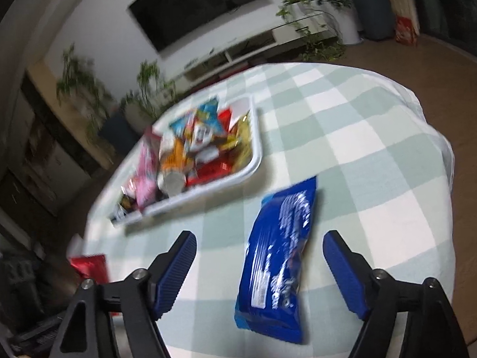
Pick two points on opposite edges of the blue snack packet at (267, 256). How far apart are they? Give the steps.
Real span ≈ 4.0 cm
Endpoints: (245, 254), (301, 260)
Apparent span = √((301 - 245)² + (260 - 254)²) = 56 px
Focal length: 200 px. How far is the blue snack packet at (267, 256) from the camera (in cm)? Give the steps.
Depth = focal length × real span / apparent span = 200 × 4.0 / 56 = 14.3 cm
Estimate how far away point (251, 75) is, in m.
0.470
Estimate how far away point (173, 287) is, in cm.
7.6
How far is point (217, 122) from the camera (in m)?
0.245
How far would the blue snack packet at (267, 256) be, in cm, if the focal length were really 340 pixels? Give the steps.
Depth = focal length × real span / apparent span = 340 × 4.0 / 56 = 24.3 cm
